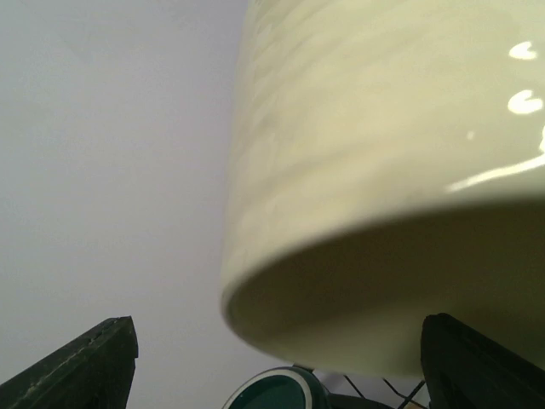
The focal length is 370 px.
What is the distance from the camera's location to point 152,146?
0.491 meters

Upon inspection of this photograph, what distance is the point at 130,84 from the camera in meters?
0.491

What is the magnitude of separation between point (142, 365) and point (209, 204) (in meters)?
0.220

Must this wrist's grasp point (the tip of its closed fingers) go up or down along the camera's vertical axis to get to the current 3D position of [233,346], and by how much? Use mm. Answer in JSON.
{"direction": "down", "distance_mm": 158}

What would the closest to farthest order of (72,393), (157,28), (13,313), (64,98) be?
(72,393) < (13,313) < (64,98) < (157,28)

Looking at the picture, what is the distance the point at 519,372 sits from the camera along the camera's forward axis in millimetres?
62

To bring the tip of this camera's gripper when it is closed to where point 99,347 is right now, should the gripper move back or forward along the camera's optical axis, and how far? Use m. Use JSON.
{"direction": "back", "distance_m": 0.018}

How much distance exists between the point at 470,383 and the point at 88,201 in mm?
475

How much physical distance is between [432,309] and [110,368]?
9.0 centimetres

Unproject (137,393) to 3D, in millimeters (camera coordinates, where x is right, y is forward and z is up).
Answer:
(-167, 453, -234)

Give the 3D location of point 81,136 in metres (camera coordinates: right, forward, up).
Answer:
(-0.244, 0.465, 0.086)

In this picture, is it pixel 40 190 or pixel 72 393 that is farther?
pixel 40 190

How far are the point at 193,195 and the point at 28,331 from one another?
0.252 m

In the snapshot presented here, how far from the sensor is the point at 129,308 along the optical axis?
0.461 metres

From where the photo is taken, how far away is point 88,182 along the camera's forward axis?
1.517 feet

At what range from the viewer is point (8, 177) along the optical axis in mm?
436

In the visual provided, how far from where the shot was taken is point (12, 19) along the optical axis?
1.493 ft

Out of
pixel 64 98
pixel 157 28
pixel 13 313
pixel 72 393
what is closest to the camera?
pixel 72 393

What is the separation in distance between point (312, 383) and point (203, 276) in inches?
11.50

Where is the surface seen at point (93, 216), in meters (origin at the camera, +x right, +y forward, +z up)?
(-0.225, 0.460, -0.016)

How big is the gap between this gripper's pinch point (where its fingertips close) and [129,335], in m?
0.037

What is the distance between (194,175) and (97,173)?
123 millimetres

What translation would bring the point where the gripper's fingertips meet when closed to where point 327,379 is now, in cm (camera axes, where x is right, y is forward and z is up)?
(7.8, 43.6, -21.9)

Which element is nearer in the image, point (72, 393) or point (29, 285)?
point (72, 393)

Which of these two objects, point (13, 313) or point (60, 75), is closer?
point (13, 313)

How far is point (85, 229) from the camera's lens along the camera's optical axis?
0.455 meters

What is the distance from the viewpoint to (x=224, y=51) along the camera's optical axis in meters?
0.536
